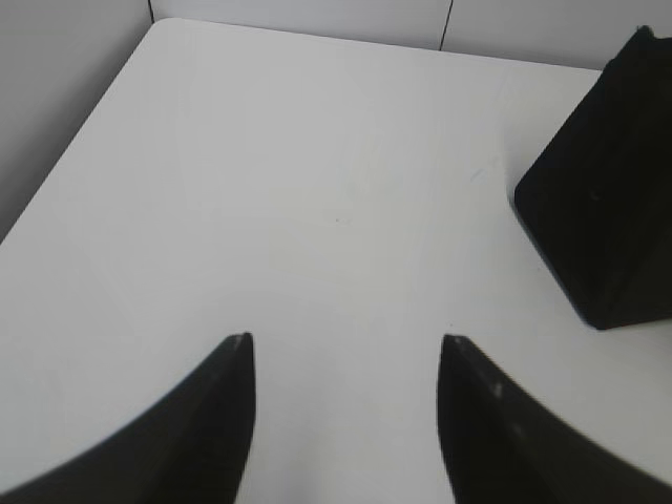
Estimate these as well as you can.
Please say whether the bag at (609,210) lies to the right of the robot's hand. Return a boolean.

True

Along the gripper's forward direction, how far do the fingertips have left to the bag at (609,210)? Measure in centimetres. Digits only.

27.8

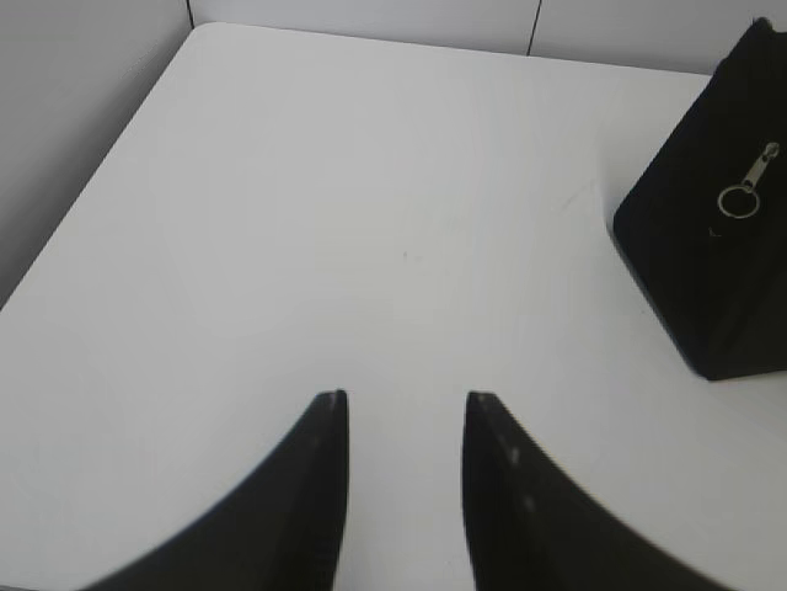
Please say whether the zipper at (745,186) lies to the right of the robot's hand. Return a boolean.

True

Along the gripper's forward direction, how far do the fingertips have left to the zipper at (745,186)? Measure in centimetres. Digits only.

28.0

